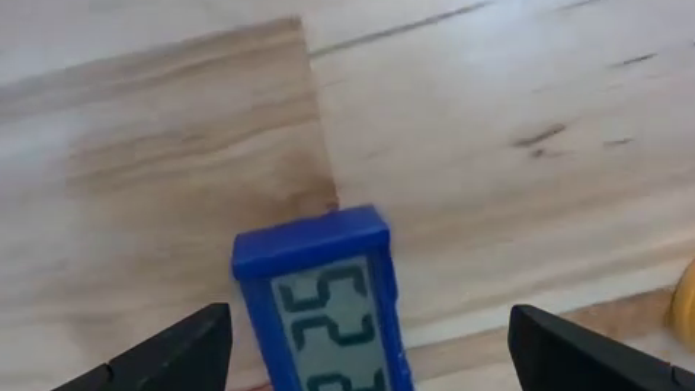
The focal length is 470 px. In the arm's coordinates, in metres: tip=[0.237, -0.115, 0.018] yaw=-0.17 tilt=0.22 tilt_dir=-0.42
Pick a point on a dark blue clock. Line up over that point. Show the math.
Dark blue clock: pixel (329, 340)
Going straight down, the gripper lands at: (367, 325)
Offset right in the picture ≈ -0.009 m
Offset up in the picture ≈ -0.002 m
Picture right, in the arm's axes = (cos(yaw), sin(yaw)) = (cos(-0.17), sin(-0.17)) = (0.986, -0.169)
Picture up, in the arm's axes = (-sin(yaw), cos(yaw)) = (0.169, 0.986)
Move = offset right × picture right + offset up × picture up = -0.009 × (0.986, -0.169) + (-0.002) × (0.169, 0.986) = (-0.009, 0.000) m
Goal = tip + move = (0.237, -0.115) + (-0.009, 0.000) = (0.228, -0.115) m
Length of the move = √((-0.009)² + 0.000²) = 0.009 m
Lined up already (within 0.02 m)? 0.009 < 0.02, so yes
